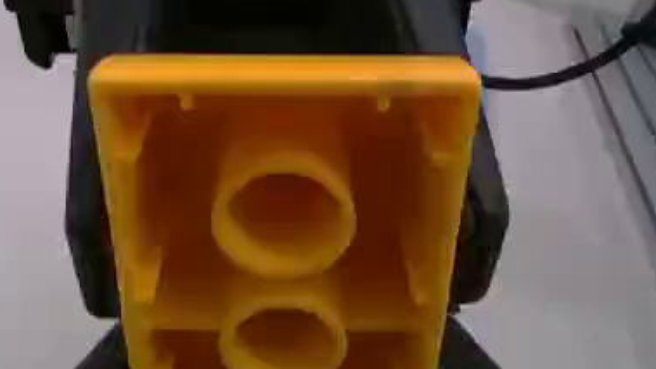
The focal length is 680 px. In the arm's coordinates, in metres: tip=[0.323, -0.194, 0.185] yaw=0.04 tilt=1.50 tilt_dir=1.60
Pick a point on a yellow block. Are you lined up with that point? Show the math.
Yellow block: at (284, 191)
Going straight down, the gripper lands: below the image
Error right in the image ≈ -0.006 m
Error up in the image ≈ -0.010 m (measured in the arm's xy plane; from this camera angle, the point appears above the landing spot)
Image right, in the arm's axes = (cos(yaw), sin(yaw)) = (cos(0.04), sin(0.04)) = (0.999, 0.040)
Image up, in the arm's axes = (-sin(yaw), cos(yaw)) = (-0.040, 0.999)
Move = error right × image right + error up × image up = -0.006 × (0.999, 0.040) + (-0.010) × (-0.040, 0.999) = (-0.006, -0.010) m
Goal = tip + move = (0.323, -0.194) + (-0.006, -0.010) = (0.317, -0.204) m
Distance to move = √((-0.006)² + (-0.010)²) = 0.012 m
Lined up (within 0.02 m)? 0.012 < 0.02, so yes
